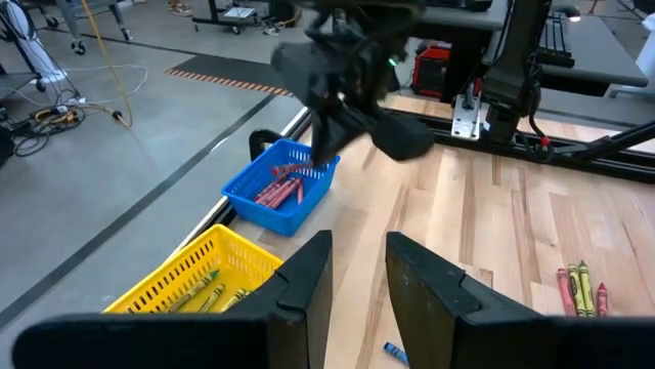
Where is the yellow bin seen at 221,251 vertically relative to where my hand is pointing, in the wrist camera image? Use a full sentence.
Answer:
Viewed through the wrist-mounted camera, the yellow bin seen at 221,251 is displaced vertically from the gripper's boresight by 159 millimeters down.
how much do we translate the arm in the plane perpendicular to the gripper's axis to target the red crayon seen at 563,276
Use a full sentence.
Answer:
Aiming the tool tip at the red crayon seen at 563,276 without moving forward requires 280 millimeters right and 188 millimeters down.
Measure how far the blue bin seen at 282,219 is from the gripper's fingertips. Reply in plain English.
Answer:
Distance from the fingertips to the blue bin seen at 282,219: 325 millimeters.
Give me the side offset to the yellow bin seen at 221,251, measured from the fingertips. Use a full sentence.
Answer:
The horizontal offset in the image from the tool tip to the yellow bin seen at 221,251 is 146 millimeters left.
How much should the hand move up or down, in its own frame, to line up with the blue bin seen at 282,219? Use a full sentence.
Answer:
For the arm to point straight at the blue bin seen at 282,219, its up/down shift in the gripper's frame is 129 millimeters down.
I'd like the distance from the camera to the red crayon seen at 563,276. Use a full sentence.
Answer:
The red crayon seen at 563,276 has a depth from the camera of 410 millimeters.
